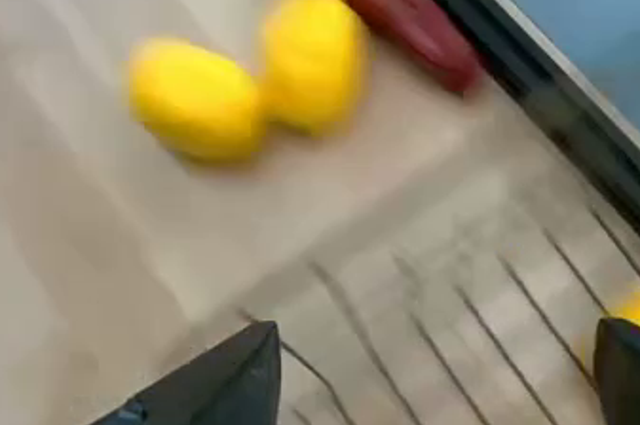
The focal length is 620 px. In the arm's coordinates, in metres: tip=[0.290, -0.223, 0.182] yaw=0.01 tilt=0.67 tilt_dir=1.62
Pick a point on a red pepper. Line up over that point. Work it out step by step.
Red pepper: pixel (382, 4)
Where the gripper would land: (409, 408)
Gap right in the picture ≈ -0.009 m
Gap up in the picture ≈ 0.187 m
Picture right, in the arm's axes = (cos(yaw), sin(yaw)) = (cos(0.01), sin(0.01)) = (1.000, 0.010)
Picture up, in the arm's axes = (-sin(yaw), cos(yaw)) = (-0.010, 1.000)
Move = gap right × picture right + gap up × picture up = -0.009 × (1.000, 0.010) + 0.187 × (-0.010, 1.000) = (-0.011, 0.187) m
Goal = tip + move = (0.290, -0.223) + (-0.011, 0.187) = (0.279, -0.036) m
Distance to move = √((-0.011)² + 0.187²) = 0.187 m
Already lined up (within 0.02 m)? 0.187 ≥ 0.02, so no
